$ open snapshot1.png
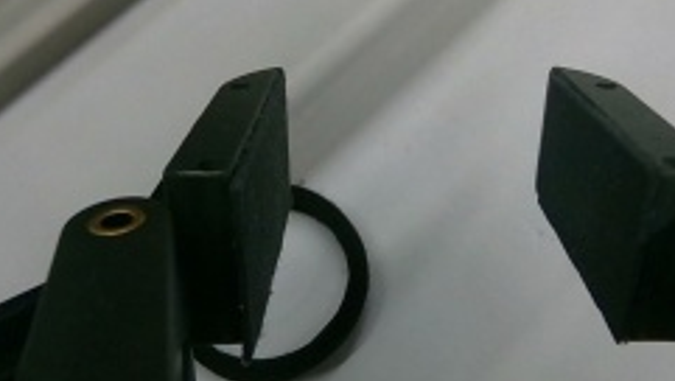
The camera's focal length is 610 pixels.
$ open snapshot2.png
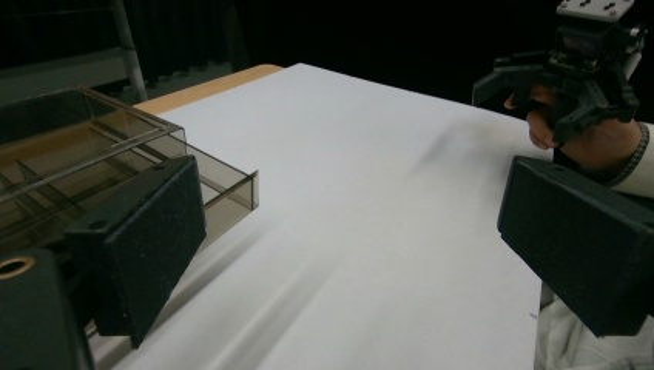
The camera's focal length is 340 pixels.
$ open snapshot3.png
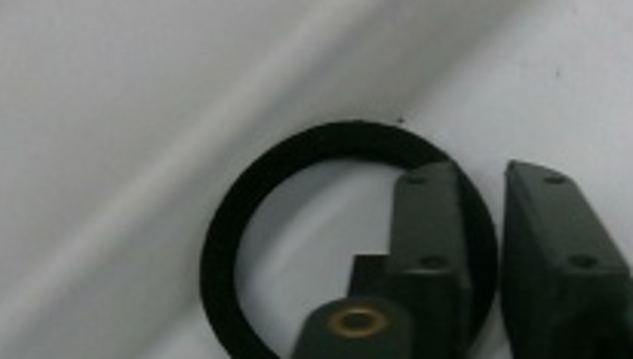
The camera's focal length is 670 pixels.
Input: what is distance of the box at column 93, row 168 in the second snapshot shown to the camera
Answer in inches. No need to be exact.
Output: 8 inches
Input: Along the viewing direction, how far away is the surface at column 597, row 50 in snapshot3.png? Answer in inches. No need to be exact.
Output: 4 inches
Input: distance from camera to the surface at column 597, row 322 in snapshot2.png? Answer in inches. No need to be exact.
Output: 3 inches
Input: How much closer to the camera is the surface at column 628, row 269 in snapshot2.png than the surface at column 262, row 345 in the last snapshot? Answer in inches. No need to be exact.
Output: 2 inches
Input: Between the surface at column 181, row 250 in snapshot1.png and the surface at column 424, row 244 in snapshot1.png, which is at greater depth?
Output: the surface at column 424, row 244 in snapshot1.png
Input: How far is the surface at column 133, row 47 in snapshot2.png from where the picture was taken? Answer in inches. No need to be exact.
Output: 68 inches
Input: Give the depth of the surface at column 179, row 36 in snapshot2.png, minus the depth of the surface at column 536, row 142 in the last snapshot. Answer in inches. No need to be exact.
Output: 92 inches
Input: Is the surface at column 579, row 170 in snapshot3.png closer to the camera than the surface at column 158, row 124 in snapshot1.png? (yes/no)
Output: yes
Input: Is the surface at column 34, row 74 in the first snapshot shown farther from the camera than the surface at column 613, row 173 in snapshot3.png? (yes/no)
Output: yes
